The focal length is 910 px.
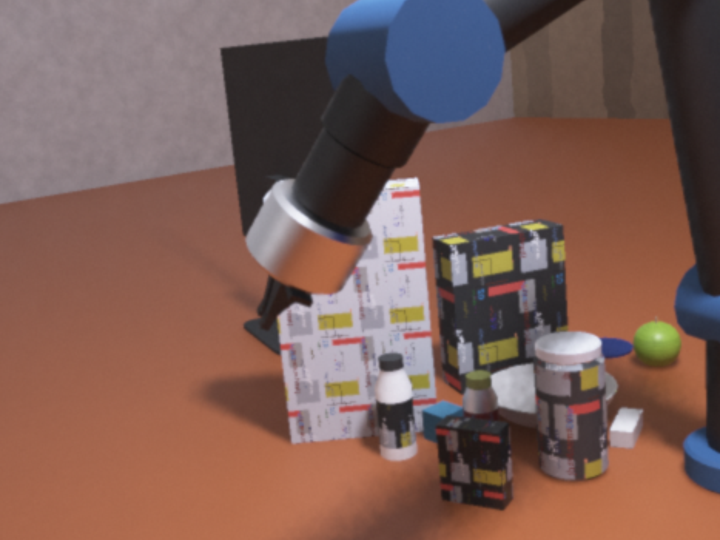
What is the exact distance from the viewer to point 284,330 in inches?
45.19

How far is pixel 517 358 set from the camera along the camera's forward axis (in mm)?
1301

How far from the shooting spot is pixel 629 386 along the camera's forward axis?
4.093 feet

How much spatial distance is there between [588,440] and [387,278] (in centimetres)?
31.0

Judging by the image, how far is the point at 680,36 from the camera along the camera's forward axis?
82.0 centimetres

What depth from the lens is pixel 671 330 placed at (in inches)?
50.58

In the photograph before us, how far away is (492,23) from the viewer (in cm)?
58.9

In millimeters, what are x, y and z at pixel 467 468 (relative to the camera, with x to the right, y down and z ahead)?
(115, 210, 972)

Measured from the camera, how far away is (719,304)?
90.6 centimetres

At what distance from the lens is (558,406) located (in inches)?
38.74

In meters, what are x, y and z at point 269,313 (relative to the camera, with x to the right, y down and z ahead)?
(-0.068, 0.033, 0.697)

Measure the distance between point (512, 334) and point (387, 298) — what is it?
246 millimetres

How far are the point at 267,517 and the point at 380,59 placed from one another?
60.3 cm

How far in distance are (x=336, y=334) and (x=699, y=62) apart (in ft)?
1.788
